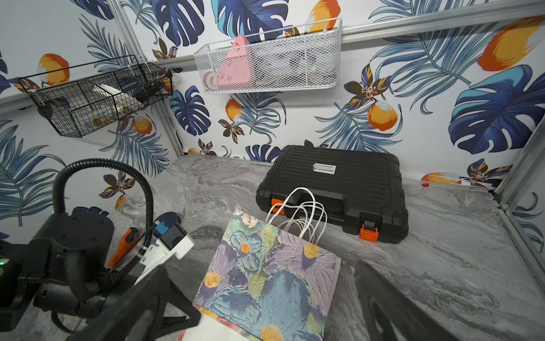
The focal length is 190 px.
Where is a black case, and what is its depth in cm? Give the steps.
Location: (347, 188)
Opposite edges: (270, 168), (404, 202)
Size in the image = sqrt((404 - 270)^2 + (202 - 168)^2) = 138 px
Physical size ≈ 37.1 cm
Distance from the camera = focal length * physical size / size in the image = 190 * 37.1 / 138 = 51.1 cm
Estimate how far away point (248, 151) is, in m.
0.86
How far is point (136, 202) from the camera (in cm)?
72.8
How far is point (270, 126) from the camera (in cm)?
74.9
